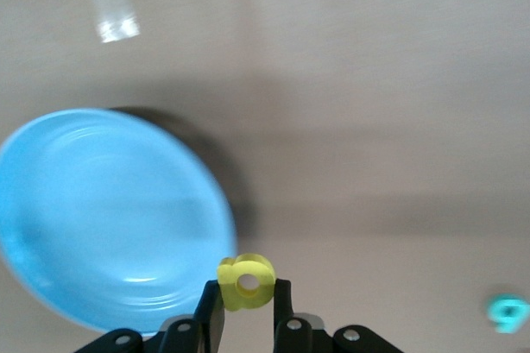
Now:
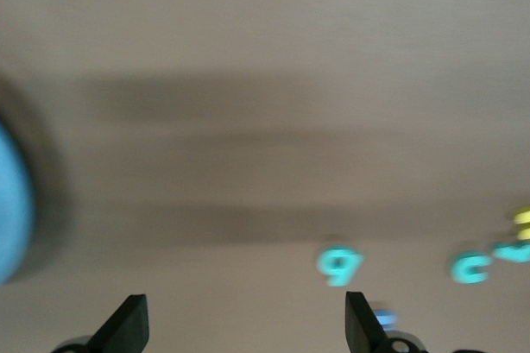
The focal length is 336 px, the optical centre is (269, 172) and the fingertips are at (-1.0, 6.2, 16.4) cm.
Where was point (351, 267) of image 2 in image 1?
[523, 316]
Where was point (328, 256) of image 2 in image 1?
[499, 305]
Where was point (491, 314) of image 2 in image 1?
out of view
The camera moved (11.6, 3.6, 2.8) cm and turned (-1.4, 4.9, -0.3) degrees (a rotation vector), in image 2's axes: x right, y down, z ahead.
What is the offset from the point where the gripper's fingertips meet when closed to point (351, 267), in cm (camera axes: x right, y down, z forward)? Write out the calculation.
In image 1: (523, 316)
Lens distortion: small
Corrected for the turn = (523, 316) rotated by (1.4, -4.9, 0.3) degrees = (478, 300)
Disparity in x = 478 - 351 = 127 px
Pixels from centre = 478 - 269 = 209 px
Depth = (focal length · move right - pixels from centre · move ahead) / disparity = (336 · 11.6 - 209 · 2.8) / 127 = (3897.6 - 585.2) / 127 = 3312.4 / 127 = 26.1 cm
Right of the camera = (x - centre x) · depth / focal length = (351 - 269) · 26.1 / 336 = 6.4 cm
Down from the camera = (y - centre y) · depth / focal length = (267 - 172) · 26.1 / 336 = 7.4 cm
From the fingertips = (right, down, depth) - fingertips = (6.4, 7.4, 26.1) - (-1.0, 6.2, 16.4) = (7.4, 1.2, 9.7) cm
Would the fingertips close on that exact spot? no
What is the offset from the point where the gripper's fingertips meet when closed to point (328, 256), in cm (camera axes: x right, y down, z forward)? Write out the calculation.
In image 1: (499, 305)
Lens distortion: small
Corrected for the turn = (499, 305) rotated by (1.4, -4.9, 0.3) degrees = (457, 290)
Disparity in x = 457 - 328 = 129 px
Pixels from centre = 457 - 269 = 188 px
Depth = (focal length · move right - pixels from centre · move ahead) / disparity = (336 · 11.6 - 188 · 2.8) / 129 = (3897.6 - 526.4) / 129 = 3371.2 / 129 = 26.1 cm
Right of the camera = (x - centre x) · depth / focal length = (328 - 269) · 26.1 / 336 = 4.6 cm
Down from the camera = (y - centre y) · depth / focal length = (256 - 172) · 26.1 / 336 = 6.5 cm
From the fingertips = (right, down, depth) - fingertips = (4.6, 6.5, 26.1) - (-1.0, 6.2, 16.4) = (5.6, 0.3, 9.7) cm
Would the fingertips close on that exact spot? no
